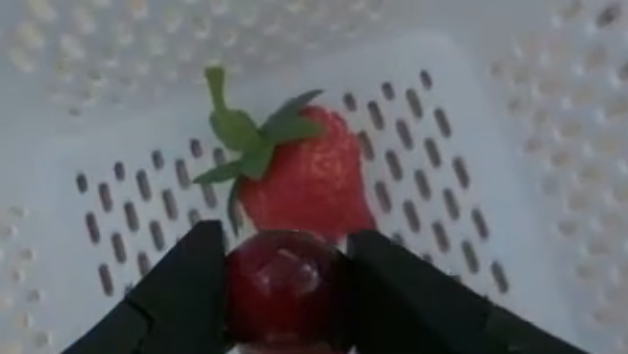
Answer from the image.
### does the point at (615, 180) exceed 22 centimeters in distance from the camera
no

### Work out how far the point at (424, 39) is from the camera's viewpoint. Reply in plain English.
Roughly 16.1 centimeters.

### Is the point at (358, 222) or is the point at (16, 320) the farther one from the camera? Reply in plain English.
My answer is the point at (358, 222).

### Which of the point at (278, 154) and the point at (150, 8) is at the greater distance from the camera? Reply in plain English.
The point at (278, 154) is farther.

